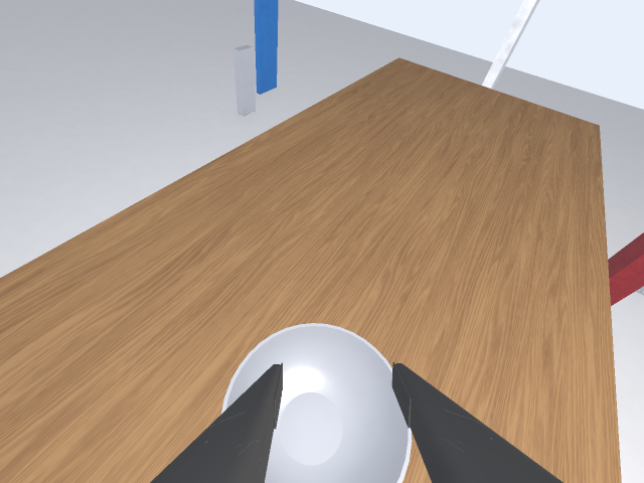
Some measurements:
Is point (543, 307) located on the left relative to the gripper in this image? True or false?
false
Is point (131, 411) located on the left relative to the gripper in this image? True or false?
true
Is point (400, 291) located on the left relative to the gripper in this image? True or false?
false
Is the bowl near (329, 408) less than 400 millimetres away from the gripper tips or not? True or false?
true
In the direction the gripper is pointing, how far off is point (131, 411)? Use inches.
5.2 inches
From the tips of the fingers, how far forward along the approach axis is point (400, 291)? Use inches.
10.5 inches
